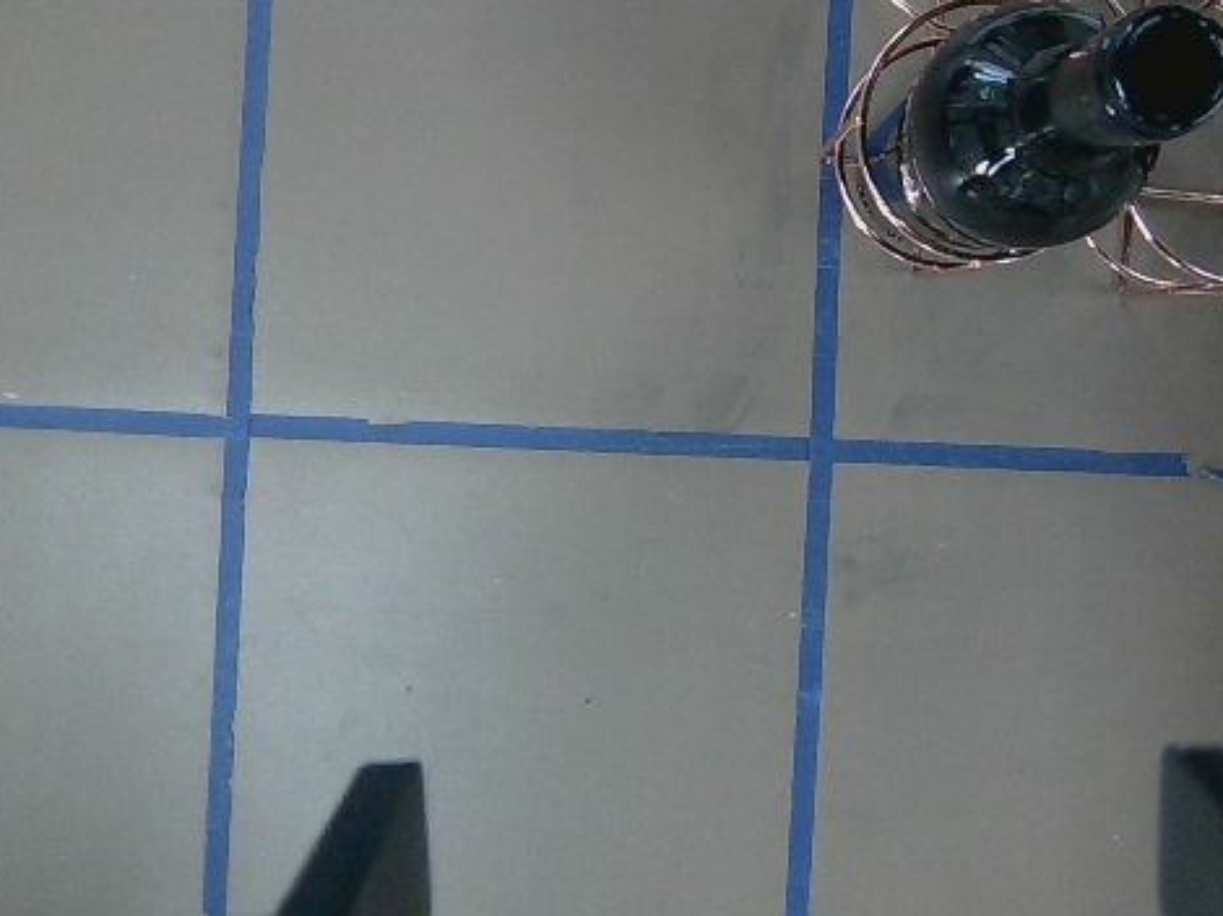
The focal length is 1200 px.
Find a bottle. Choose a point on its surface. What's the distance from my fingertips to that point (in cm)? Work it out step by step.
Where the fingertips would meet: at (786, 780), depth ≈ 16.0 cm
Bottle: at (1039, 115), depth ≈ 30.5 cm
Ahead = object depth - fingertip depth = 30.5 - 16.0 = 14.5 cm
Right of the fingertips ≈ 7.4 cm
Down from the fingertips ≈ -11.4 cm
Straight-line distance = √(ahead² + right² + down²) = √(14.5² + 7.4² + (-11.4)²) = 19.9 cm
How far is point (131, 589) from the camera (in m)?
0.503
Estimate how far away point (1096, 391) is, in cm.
50.4
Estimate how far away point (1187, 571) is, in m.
0.505
